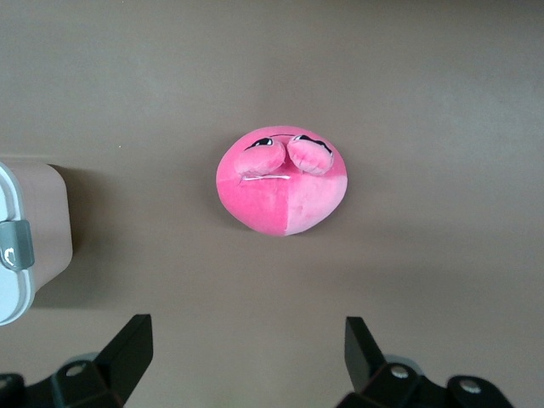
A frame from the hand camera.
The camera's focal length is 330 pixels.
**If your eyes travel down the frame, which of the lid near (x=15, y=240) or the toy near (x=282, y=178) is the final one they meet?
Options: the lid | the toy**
the lid

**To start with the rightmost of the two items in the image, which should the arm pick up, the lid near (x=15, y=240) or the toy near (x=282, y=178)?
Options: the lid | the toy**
the toy

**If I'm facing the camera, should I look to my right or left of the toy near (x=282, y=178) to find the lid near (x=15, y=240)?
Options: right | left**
right

